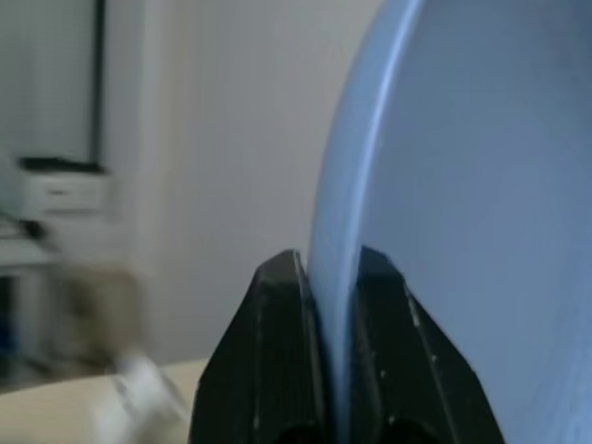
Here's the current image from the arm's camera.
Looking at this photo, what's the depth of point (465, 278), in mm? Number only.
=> 150
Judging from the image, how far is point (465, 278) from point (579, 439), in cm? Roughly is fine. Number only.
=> 8
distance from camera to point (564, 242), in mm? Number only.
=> 185
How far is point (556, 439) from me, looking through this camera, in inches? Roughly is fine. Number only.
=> 7
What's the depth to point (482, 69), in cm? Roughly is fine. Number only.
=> 14
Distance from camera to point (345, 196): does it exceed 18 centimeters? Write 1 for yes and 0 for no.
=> 0
